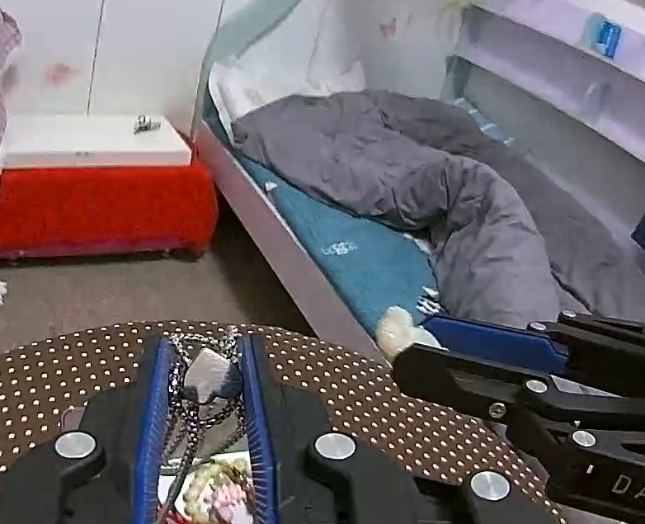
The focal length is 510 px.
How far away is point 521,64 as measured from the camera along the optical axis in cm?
186.8

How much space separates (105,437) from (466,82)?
2.384m

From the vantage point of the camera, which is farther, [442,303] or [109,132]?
[109,132]

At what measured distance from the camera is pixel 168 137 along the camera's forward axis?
4.888 ft

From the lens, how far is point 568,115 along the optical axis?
5.659ft

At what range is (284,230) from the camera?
125.6cm

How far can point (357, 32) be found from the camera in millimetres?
1830

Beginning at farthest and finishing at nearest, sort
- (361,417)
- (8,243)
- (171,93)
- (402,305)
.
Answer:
(171,93) > (8,243) > (402,305) > (361,417)

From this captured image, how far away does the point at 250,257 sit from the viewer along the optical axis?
5.835ft

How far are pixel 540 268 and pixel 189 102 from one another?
127.0 centimetres

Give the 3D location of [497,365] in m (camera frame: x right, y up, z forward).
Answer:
(0.058, -0.033, 0.156)

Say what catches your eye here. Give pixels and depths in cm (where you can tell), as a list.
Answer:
- silver chain necklace [194,413]
- bench [38,413]: 30.5 cm

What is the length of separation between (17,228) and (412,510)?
1451mm

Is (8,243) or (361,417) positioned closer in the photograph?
(361,417)

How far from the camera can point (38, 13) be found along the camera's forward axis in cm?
121.4

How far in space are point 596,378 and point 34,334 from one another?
1328mm

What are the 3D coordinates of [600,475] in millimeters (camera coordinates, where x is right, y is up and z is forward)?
(73, -53, 106)

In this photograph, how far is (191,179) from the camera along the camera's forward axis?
1.457 meters
